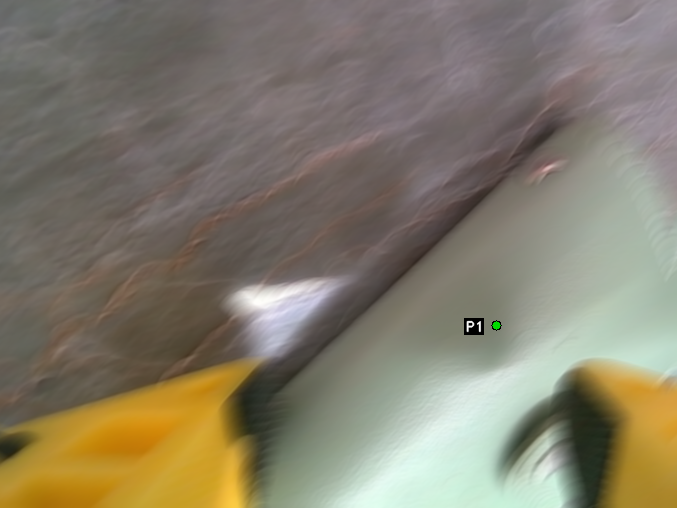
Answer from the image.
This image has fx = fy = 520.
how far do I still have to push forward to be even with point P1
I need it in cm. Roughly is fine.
approximately 1 cm
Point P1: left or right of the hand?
right
